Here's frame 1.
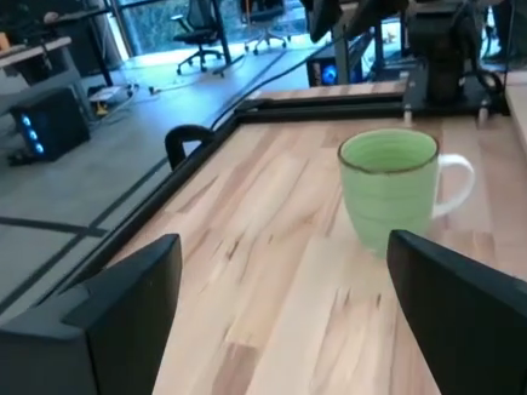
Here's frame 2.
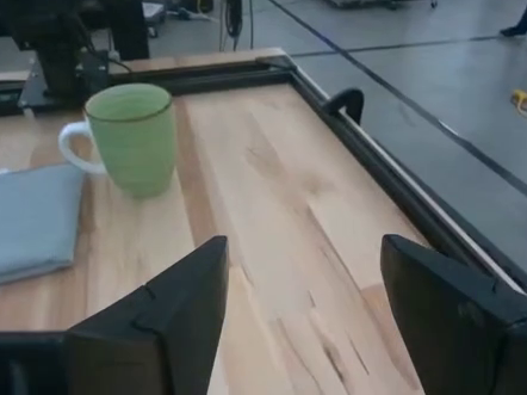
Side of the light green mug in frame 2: left.
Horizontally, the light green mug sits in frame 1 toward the right.
